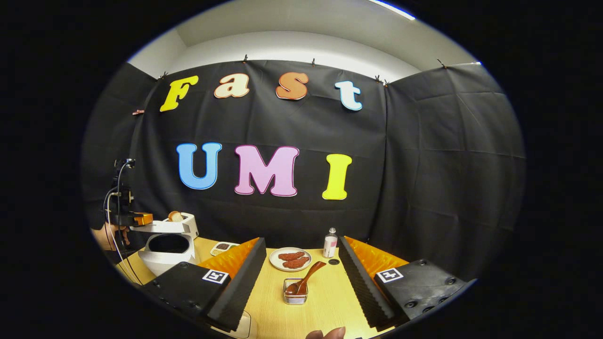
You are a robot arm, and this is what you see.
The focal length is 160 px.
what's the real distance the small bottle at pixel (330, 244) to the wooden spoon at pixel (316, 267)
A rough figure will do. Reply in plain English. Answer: From the small bottle at pixel (330, 244) to the wooden spoon at pixel (316, 267) it is 0.25 m.
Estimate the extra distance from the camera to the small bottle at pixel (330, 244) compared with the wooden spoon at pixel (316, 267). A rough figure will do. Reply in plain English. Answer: Seen from the camera, the small bottle at pixel (330, 244) lies further off than the wooden spoon at pixel (316, 267) by about 0.23 m.
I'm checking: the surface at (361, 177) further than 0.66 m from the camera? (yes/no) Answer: yes
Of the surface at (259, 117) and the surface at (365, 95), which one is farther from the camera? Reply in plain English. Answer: Comparing the surface at (259, 117) and the surface at (365, 95), the more distant object is the surface at (365, 95).
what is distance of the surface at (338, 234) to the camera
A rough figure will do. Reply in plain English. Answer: The surface at (338, 234) lies at roughly 0.90 m from the camera.
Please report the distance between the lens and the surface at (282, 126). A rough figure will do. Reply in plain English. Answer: The surface at (282, 126) is at a depth of 0.81 m.
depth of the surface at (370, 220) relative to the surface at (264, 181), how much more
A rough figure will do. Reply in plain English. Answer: Subtracting the depth of the surface at (264, 181) from that of the surface at (370, 220) gives 0.12 m.
